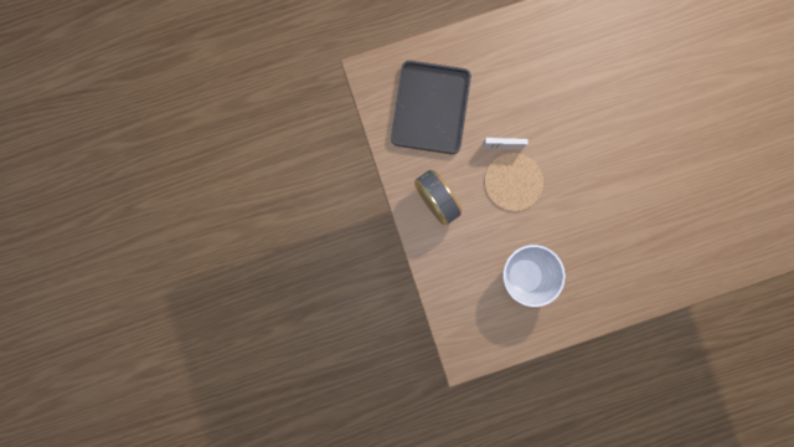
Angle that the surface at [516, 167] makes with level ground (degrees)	0
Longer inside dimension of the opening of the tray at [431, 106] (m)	0.131
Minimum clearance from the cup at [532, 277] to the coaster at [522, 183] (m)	0.070
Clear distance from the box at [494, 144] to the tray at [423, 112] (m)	0.034
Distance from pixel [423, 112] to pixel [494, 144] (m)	0.127
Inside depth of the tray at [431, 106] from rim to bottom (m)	0.012
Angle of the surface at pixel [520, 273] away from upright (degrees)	90
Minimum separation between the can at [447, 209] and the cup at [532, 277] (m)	0.096
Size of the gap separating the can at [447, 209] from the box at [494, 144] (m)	0.092
